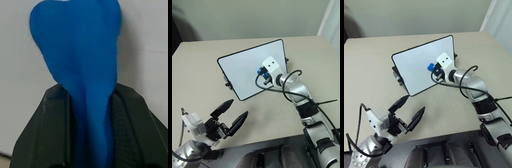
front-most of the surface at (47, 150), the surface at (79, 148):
the surface at (47, 150)
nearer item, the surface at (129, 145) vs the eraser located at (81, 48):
the surface at (129, 145)
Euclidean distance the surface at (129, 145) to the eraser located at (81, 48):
39mm
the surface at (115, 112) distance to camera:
81mm
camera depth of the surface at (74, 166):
83mm
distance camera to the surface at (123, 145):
73mm
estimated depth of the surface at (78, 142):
84mm
